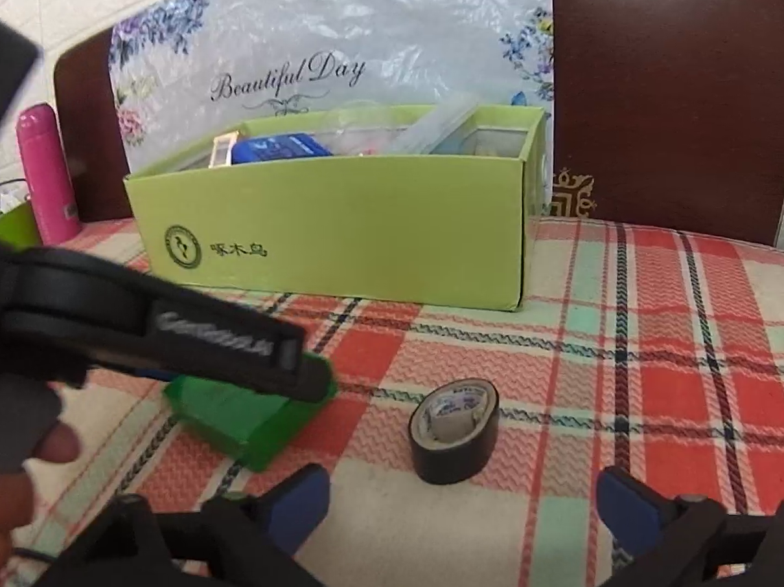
- Is the sign of range_to(the pink bottle seen at (61,198)) minus range_to(the black tape roll) negative or positive?
- positive
- If I want a cropped picture showing the pink bottle seen at (61,198) without the black tape roll, should I cut from the right or left side?
- right
- If a pointer landed on the black tape roll when it was meant for the pink bottle seen at (61,198), which direction would correct it, right or left?
- left
- To get the pink bottle seen at (61,198) sharp after focusing on the black tape roll, would the focus have to move closer in?
- no
- If a loop walks image rows from top to bottom, which of the black tape roll or the pink bottle seen at (61,198) does it hit last?
- the black tape roll
